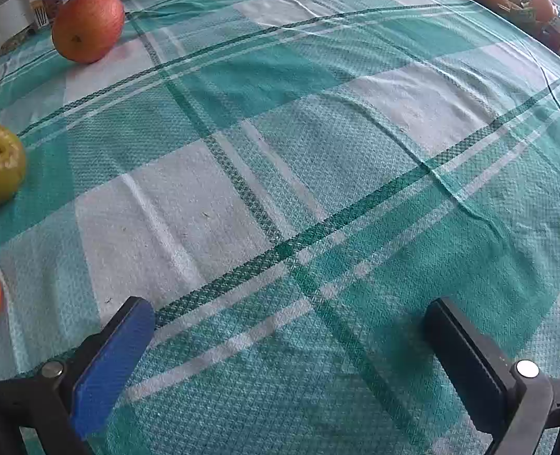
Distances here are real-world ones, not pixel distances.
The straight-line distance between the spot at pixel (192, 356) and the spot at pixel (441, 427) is 3.6 inches.
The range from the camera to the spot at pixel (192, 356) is 4.0 inches.
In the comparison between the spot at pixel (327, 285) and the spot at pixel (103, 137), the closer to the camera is the spot at pixel (327, 285).
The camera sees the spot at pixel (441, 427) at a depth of 3.3 inches.
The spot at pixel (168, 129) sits 6.4 inches from the camera.
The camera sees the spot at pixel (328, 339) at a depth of 4.1 inches.
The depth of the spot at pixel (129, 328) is 3.5 inches.
